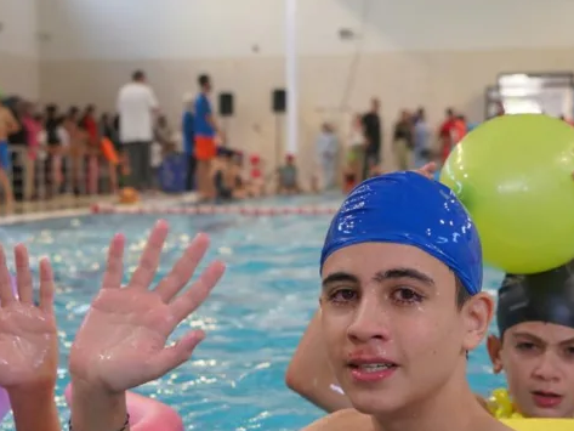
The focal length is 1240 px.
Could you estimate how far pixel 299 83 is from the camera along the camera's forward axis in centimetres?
2672

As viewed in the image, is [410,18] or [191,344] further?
[410,18]

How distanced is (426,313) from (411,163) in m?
23.1

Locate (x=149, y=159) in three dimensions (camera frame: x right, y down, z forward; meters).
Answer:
(-2.49, -1.01, 22.44)

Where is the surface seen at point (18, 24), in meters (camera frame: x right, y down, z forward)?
(-5.52, -3.93, 25.44)

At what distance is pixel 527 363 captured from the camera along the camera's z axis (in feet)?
11.4

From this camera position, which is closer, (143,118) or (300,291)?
(300,291)

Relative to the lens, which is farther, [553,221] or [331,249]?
[553,221]

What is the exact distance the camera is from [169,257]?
35.9 ft

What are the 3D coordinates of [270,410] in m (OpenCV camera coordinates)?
(-0.07, 0.78, 4.95)

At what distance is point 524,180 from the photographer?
116 inches

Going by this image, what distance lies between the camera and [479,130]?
10.3 feet

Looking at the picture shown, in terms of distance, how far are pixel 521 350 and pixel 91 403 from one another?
1.47 metres

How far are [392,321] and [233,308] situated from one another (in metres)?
5.67

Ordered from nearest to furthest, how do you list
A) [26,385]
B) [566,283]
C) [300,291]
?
1. [26,385]
2. [566,283]
3. [300,291]

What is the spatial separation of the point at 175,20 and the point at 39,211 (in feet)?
35.1

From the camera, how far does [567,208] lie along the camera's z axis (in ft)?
9.78

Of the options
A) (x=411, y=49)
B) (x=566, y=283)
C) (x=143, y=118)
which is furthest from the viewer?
(x=411, y=49)

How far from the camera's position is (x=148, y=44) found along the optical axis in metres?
26.9

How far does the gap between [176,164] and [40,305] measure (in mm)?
22055

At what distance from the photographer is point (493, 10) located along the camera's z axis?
2569 cm

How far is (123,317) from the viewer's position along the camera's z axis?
2.43 meters

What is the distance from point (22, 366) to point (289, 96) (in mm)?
21666
